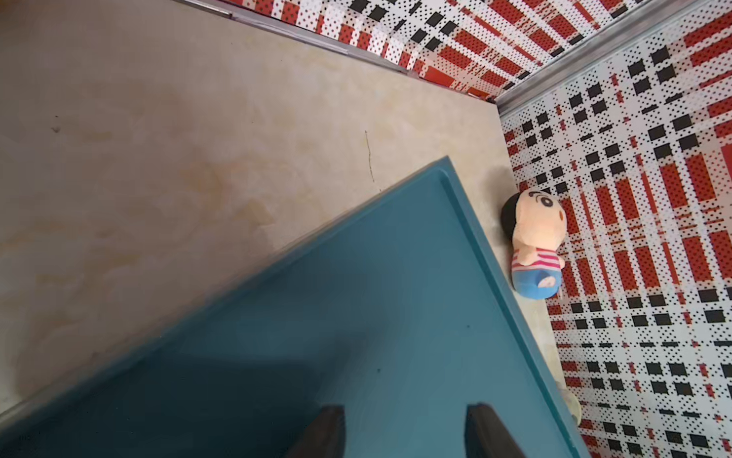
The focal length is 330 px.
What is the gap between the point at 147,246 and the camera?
0.906 ft

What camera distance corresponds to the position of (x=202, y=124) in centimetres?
32.3

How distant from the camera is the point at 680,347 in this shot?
0.50m

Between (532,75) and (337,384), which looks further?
(532,75)

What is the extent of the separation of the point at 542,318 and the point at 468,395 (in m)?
0.54

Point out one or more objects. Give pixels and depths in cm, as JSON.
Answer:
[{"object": "plush doll", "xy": [536, 245], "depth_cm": 51.3}]

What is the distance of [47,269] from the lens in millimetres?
243

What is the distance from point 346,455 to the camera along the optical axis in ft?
0.37

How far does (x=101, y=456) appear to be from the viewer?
8.9 centimetres

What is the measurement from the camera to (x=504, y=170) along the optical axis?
625 millimetres

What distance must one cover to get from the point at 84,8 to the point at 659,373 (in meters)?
0.87

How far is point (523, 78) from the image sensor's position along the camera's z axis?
635 millimetres

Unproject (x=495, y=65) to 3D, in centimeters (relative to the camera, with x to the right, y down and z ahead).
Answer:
(23.8, -27.8, 58.7)

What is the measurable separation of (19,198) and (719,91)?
0.80 m

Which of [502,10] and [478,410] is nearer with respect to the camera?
[478,410]

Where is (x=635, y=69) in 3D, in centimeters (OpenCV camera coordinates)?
(46.0, -25.4, 52.3)

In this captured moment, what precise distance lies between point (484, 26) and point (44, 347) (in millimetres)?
590
